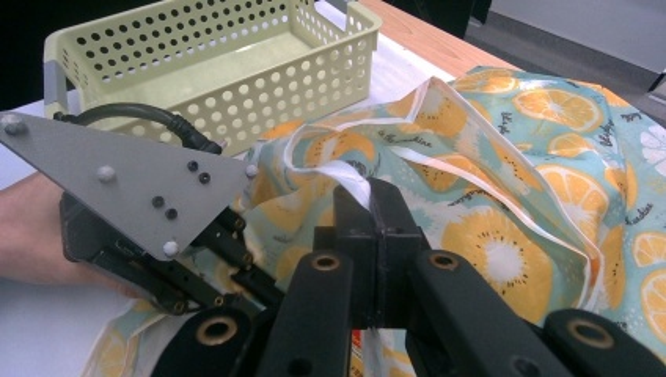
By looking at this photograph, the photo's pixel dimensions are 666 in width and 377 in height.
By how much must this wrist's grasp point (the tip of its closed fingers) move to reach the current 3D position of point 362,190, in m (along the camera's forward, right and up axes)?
(-0.007, 0.000, 0.006)

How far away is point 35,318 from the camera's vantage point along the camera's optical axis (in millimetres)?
249

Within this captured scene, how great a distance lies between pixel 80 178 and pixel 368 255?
0.109m

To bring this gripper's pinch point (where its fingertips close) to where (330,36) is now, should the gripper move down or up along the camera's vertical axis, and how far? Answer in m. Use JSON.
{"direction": "up", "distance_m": 0.187}

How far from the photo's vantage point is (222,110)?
293 mm

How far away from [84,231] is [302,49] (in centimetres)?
36.7

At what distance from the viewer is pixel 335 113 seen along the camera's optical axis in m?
0.371

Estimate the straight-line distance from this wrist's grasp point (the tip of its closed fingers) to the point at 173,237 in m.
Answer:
0.083

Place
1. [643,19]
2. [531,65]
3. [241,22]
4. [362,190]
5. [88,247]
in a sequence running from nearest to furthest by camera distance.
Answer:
1. [362,190]
2. [88,247]
3. [241,22]
4. [643,19]
5. [531,65]

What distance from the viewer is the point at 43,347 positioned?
0.773 feet

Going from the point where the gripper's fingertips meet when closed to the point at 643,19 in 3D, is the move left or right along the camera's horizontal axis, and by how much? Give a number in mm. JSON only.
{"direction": "right", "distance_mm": 1099}

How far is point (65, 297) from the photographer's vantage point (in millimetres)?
258

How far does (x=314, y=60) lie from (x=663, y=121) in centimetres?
148.2

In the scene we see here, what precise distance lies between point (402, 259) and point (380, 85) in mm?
355

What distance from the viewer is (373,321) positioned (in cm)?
8.3

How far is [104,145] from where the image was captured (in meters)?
0.127

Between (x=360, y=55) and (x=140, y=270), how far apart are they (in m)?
0.268

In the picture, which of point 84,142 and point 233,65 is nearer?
point 84,142

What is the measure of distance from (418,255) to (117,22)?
1.473ft

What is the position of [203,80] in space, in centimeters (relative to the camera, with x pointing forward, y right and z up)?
(42.5, -16.1, 13.4)

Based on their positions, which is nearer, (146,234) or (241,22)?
(146,234)

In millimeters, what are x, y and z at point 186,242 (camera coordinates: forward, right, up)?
(147, -63, -24)

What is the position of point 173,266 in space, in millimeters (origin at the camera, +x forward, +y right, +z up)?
(185, -86, -43)

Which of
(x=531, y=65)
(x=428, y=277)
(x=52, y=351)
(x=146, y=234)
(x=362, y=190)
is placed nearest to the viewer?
(x=428, y=277)

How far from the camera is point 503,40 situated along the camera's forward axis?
63.19 inches

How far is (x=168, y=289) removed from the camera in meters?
0.183
